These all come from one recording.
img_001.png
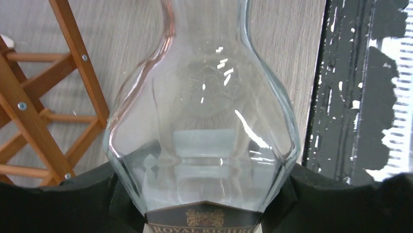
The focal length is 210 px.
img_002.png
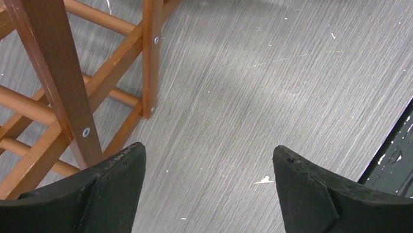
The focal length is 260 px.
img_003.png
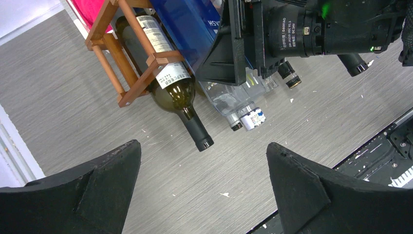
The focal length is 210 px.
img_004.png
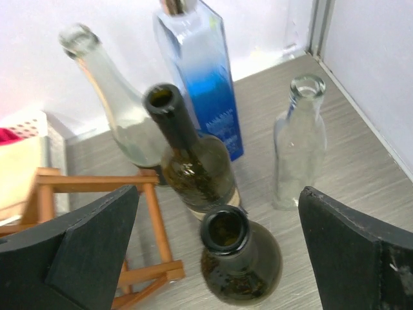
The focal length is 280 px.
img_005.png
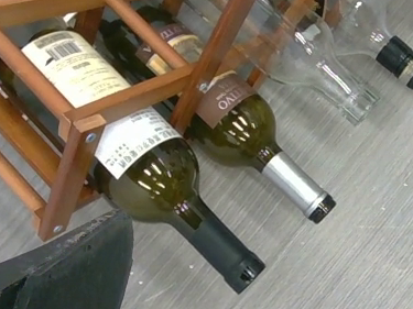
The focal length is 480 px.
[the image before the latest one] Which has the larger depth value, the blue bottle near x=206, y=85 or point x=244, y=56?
point x=244, y=56

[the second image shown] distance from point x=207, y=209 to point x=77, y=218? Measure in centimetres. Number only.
27.8

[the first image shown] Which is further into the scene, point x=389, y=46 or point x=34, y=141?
point x=389, y=46

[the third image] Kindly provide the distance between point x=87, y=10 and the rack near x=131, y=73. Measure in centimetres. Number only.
23.9

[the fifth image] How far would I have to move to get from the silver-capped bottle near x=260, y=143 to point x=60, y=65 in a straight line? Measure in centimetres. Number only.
17.1

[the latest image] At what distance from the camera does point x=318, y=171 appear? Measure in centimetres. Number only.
49.8

